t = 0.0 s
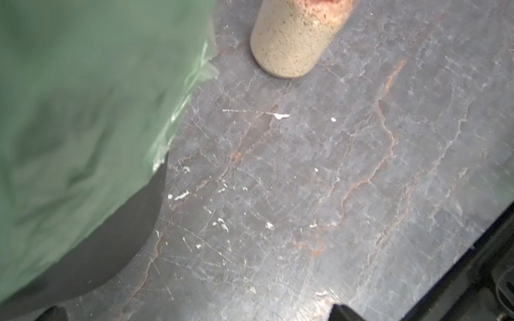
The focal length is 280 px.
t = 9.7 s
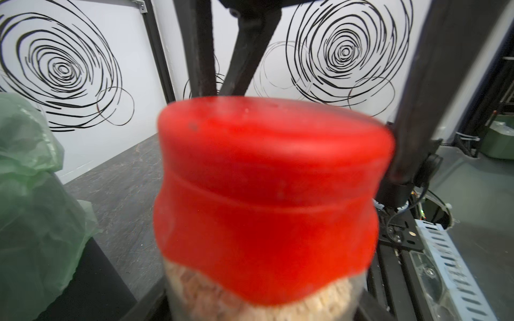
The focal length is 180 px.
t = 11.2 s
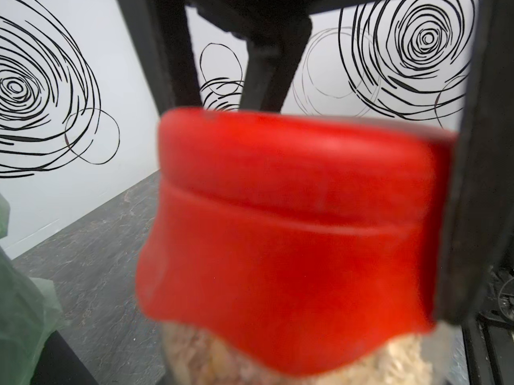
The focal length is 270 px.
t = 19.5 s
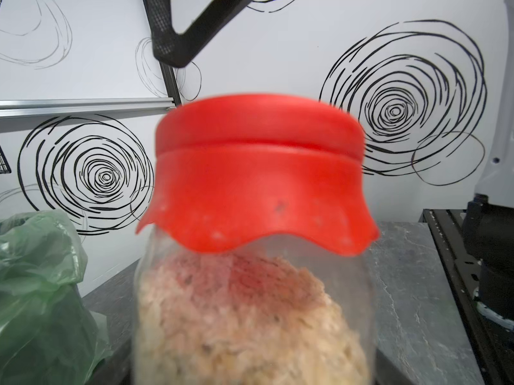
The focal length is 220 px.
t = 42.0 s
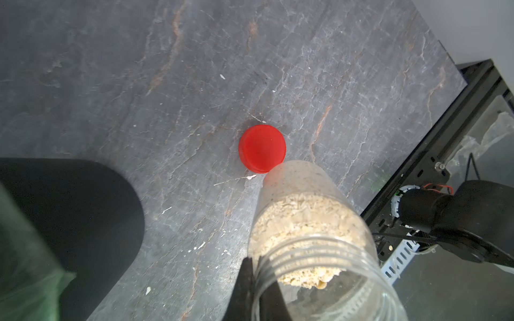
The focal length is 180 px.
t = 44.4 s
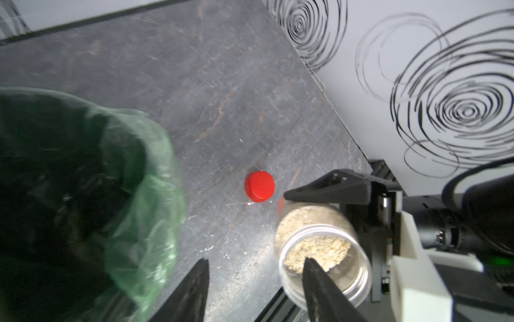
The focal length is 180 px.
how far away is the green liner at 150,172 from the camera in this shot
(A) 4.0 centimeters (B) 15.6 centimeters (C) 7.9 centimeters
(B) 15.6 centimeters
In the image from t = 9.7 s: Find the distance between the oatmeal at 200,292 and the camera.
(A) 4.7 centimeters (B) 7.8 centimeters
(A) 4.7 centimeters
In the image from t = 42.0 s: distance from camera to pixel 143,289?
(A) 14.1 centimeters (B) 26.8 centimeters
(B) 26.8 centimeters
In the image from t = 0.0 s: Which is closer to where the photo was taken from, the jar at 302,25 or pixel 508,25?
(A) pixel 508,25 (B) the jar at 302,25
(B) the jar at 302,25
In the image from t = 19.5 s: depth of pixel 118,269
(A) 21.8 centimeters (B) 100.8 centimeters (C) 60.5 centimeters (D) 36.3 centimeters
(C) 60.5 centimeters
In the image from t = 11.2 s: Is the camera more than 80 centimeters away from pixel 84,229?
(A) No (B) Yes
(A) No
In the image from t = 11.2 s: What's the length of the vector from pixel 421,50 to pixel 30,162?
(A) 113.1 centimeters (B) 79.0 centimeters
(B) 79.0 centimeters
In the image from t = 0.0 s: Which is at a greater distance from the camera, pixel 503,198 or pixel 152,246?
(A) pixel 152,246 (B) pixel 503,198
(B) pixel 503,198
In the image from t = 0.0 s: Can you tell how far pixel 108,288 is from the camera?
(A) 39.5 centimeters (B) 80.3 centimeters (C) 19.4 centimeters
(C) 19.4 centimeters
